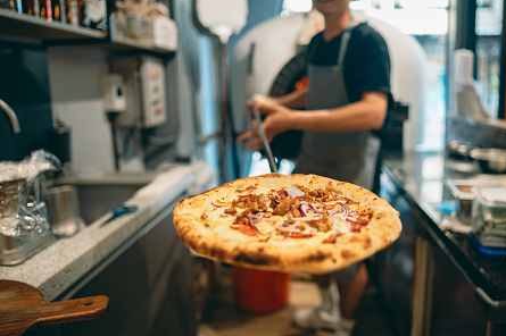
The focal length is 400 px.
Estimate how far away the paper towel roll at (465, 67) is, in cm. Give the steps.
Edge pixels: (463, 48), (463, 85)
Real span ≈ 25.8 cm
Apparent span = 85 - 48 = 37 px
Distance from the camera = focal length · real span / apparent span = 400 · 25.8 / 37 = 278.9 cm
